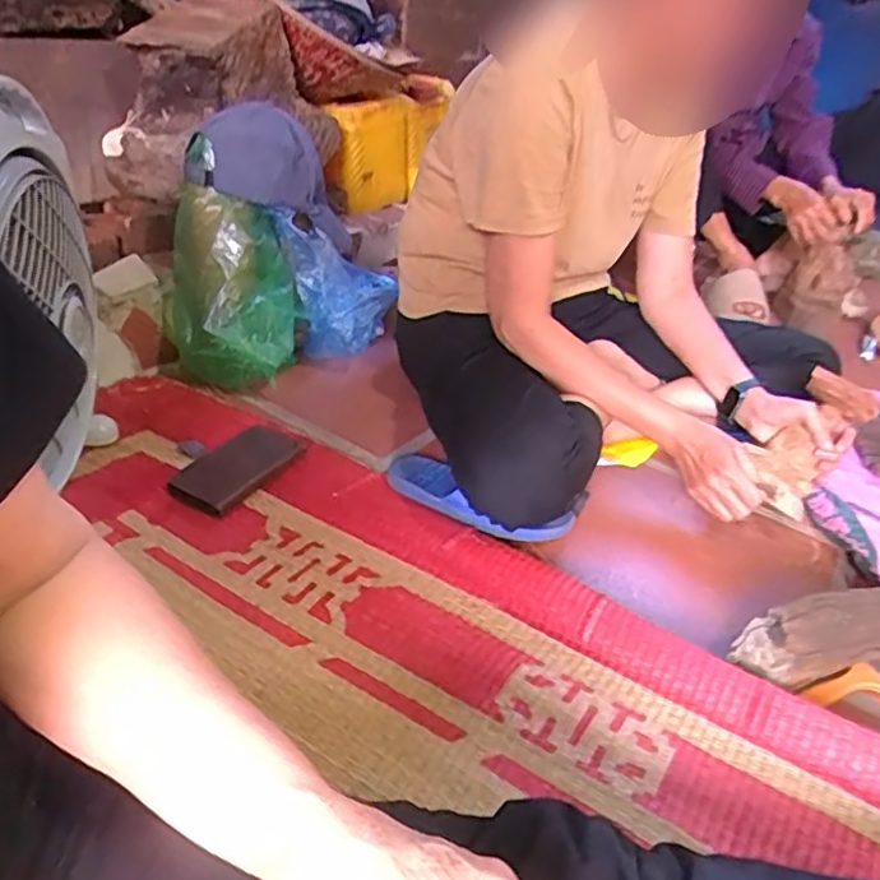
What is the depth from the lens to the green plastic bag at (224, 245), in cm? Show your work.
Edge pixels: (204, 133), (193, 379)
Physical span across the view ≈ 32.7 cm
Span in pixels = sqrt((204 - 193)^2 + (379 - 133)^2) = 246 px
Focal length ≈ 720 px
Distance = focal length * physical span / span in pixels = 720 * 32.7 / 246 = 95.7 cm
